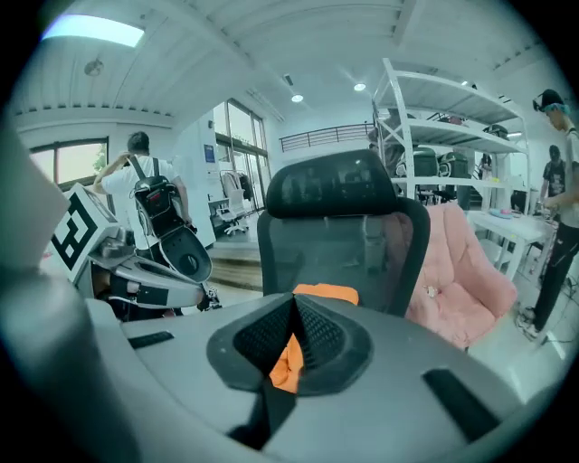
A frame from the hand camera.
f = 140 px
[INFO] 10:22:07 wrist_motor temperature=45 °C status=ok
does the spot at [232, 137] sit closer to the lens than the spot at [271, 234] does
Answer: No.
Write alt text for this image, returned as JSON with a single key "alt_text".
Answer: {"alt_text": "Fisheye view over a dark gripper toward a black mesh office chair and a pink chair in a bright workspace with people and white shelves"}
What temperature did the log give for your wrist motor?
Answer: 45 °C
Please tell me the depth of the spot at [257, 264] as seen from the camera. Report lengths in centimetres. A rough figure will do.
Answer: Approximately 178 centimeters.
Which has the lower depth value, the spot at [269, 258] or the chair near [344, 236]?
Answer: Pretty sure it's the chair near [344, 236].
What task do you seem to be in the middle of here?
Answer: I seem to be reaching my gripper toward something orange by an office chair, perhaps to pick it up.
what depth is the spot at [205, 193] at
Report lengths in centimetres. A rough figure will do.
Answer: 253 centimeters, roughly.
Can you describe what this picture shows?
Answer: It's a wide fisheye view of a bright room with a black mesh chair in front, a pink padded chair beside it, white shelving behind, and people standing on either side.
